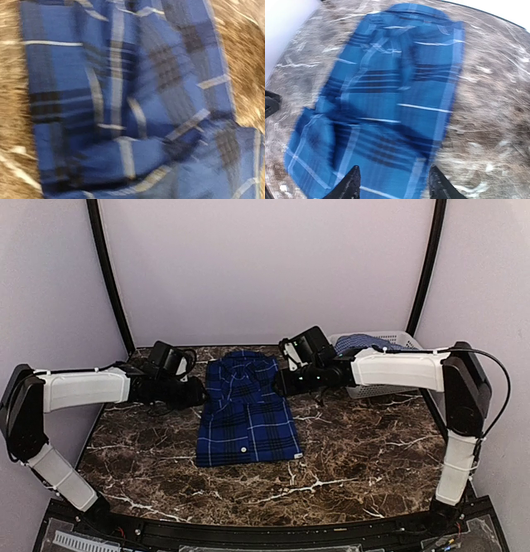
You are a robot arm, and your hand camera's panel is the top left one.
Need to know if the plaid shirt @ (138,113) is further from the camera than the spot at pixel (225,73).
No
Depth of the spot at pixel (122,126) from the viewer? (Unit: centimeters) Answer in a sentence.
The distance between the lens and the spot at pixel (122,126) is 19.6 cm.
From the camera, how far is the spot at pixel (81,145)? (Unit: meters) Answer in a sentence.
Seen from the camera, the spot at pixel (81,145) lies at a depth of 0.178 m.
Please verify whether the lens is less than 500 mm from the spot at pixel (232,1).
Yes
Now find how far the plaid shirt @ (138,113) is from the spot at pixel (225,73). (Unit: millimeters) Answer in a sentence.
Going straight from the spot at pixel (225,73) to the plaid shirt @ (138,113) covers 153 mm.
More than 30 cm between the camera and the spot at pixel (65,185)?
No
